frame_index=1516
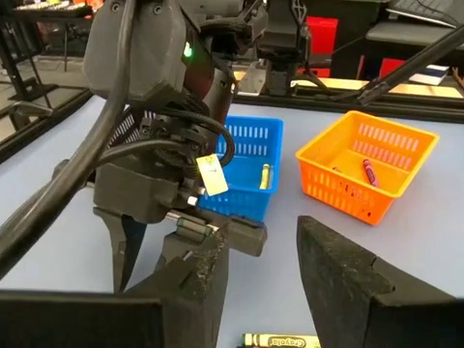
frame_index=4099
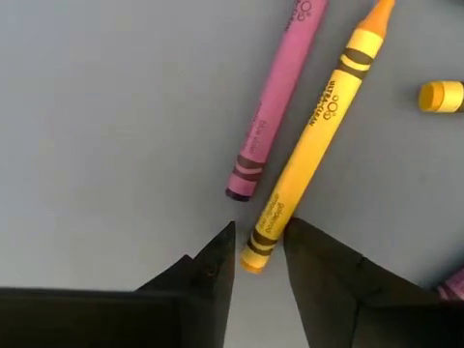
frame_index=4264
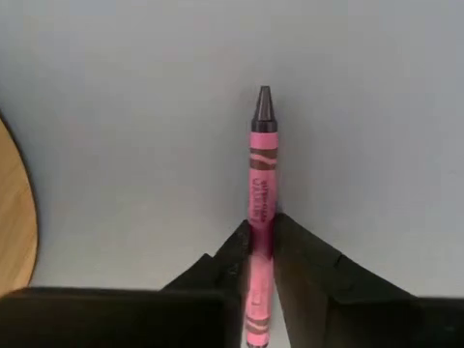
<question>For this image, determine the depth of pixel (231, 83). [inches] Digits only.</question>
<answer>3.3</answer>
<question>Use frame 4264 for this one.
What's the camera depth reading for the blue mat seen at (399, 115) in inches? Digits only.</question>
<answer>3.2</answer>
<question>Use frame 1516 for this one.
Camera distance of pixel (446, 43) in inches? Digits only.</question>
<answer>17.9</answer>
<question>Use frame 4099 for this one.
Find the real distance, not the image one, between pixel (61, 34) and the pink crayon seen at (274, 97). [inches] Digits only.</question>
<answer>2.6</answer>
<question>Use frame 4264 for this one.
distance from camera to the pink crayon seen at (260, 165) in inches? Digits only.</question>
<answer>3.3</answer>
